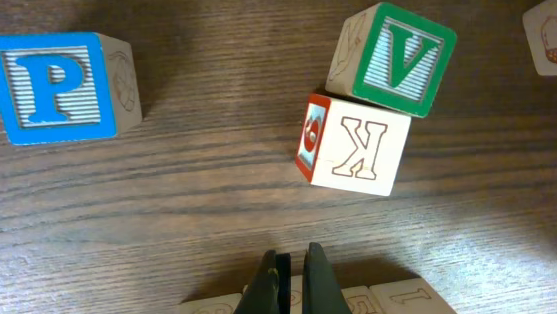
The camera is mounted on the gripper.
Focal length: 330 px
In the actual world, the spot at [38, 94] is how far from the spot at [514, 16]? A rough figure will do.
183 mm.
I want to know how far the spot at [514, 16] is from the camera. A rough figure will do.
138 mm.
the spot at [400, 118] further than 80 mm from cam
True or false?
True.
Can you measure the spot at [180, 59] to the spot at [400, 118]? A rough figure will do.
84 mm.
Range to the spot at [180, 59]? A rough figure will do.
124 mm.
